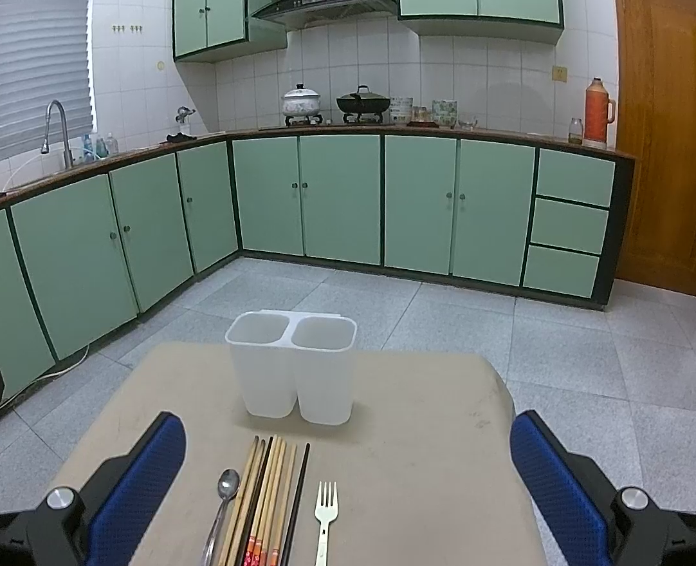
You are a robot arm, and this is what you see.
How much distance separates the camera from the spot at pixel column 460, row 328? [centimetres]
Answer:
164.1 centimetres
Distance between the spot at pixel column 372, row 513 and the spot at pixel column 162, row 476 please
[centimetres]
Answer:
33.7 centimetres
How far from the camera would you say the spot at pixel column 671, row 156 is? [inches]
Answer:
63.9 inches
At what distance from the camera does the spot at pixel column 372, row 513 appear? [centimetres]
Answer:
36.2 centimetres
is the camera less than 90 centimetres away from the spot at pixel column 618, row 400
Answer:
nope
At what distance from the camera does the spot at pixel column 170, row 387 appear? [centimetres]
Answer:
55.0 centimetres
